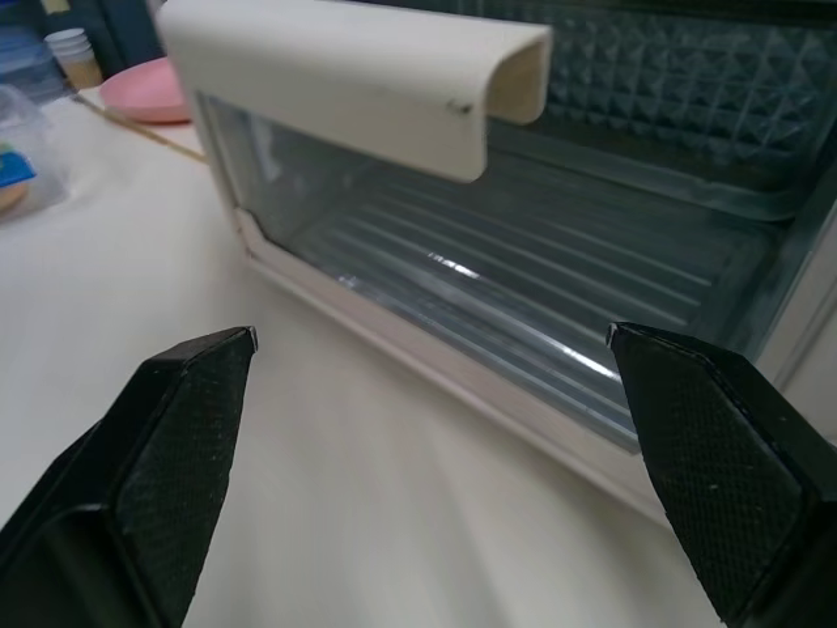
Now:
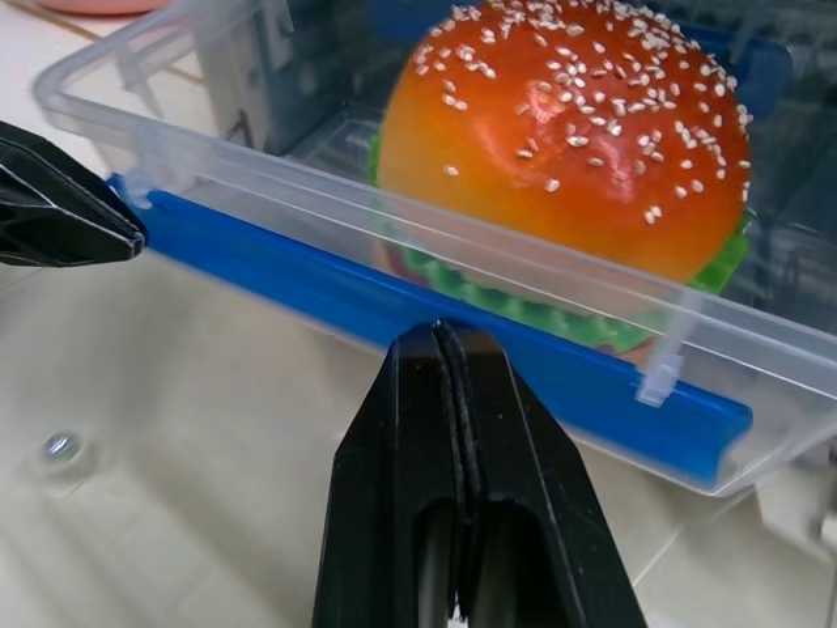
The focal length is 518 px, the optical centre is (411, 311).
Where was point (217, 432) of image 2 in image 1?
hidden
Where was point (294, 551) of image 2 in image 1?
[255, 562]
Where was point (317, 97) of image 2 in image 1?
[314, 200]
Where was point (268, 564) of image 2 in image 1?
[234, 570]
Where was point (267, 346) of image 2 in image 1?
[261, 400]
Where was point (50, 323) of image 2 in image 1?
[105, 378]
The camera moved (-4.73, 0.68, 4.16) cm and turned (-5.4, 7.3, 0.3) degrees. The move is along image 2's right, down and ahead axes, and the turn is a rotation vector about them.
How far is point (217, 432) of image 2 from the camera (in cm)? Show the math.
Same point in image 1: hidden, so can't triangulate
Estimated depth ~ 17.0 cm
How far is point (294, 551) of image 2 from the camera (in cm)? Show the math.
Same point in image 1: (255, 562)
Lens distortion: small
Corrected for the turn = (255, 562) rotated by (5.4, -7.3, -0.3) degrees = (189, 515)
Parallax in x = 189 - 294 = -105 px
Pixels from centre = 189 - 411 = -222 px
Depth = (focal length * move right - pixels from centre * move ahead) / parallax = (518 * (-4.73) - (-222) * 4.16) / (-105) = (-2450.14 - (-923.52)) / (-105) = -1526.62 / (-105) = 14.5 cm
